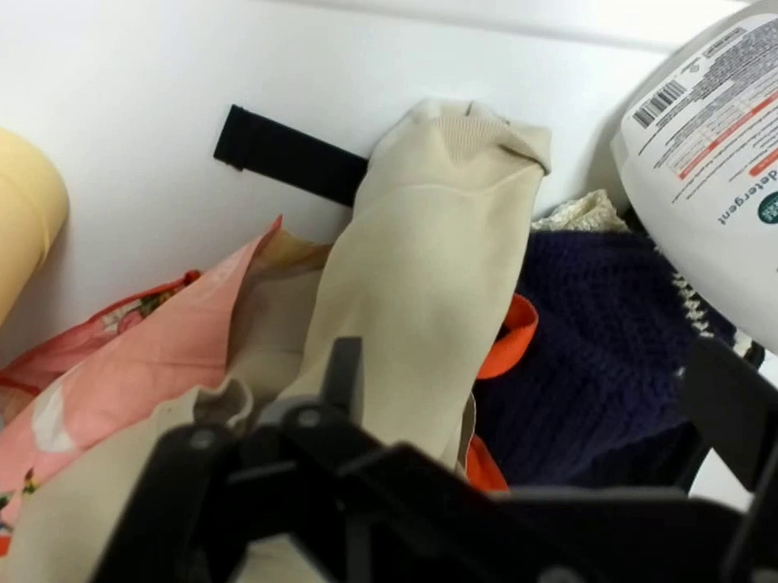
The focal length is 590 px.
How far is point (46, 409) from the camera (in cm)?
28.9
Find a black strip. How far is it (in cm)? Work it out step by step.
Location: (262, 146)
Endpoints: (281, 182), (301, 133)
Span in pixels = √((301 - 281)² + (182 - 133)²) = 53 px
Actual span ≈ 3.5 cm
Depth = focal length × actual span / span in pixels = 590 × 3.5 / 53 = 39.0 cm
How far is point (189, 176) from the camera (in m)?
0.386
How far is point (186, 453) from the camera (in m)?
0.103
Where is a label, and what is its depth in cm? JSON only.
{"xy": [738, 132], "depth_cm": 32.9}
